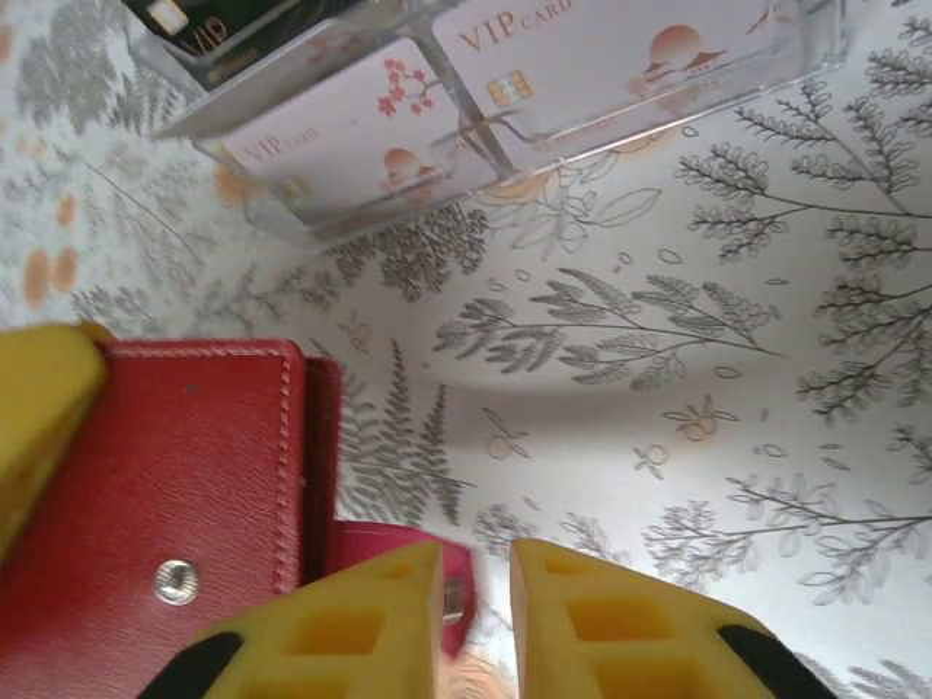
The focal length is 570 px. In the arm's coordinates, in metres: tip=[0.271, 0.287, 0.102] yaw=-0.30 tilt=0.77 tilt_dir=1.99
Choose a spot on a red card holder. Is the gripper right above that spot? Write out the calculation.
Red card holder: pixel (201, 459)
Going straight down, the gripper lands at: (635, 497)
Offset right in the picture ~ -0.062 m
Offset up in the picture ~ 0.017 m
Picture right, in the arm's axes = (cos(yaw), sin(yaw)) = (cos(-0.30), sin(-0.30)) = (0.955, -0.296)
Picture up, in the arm's axes = (-sin(yaw), cos(yaw)) = (0.296, 0.955)
Move = offset right * picture right + offset up * picture up = -0.062 * (0.955, -0.296) + 0.017 * (0.296, 0.955) = (-0.054, 0.035) m
New position = tip + move = (0.271, 0.287) + (-0.054, 0.035) = (0.217, 0.322) m
Length of the move = sqrt((-0.054)**2 + 0.035**2) = 0.064 m
Lined up (within 0.02 m)? 0.064 >= 0.02, so no
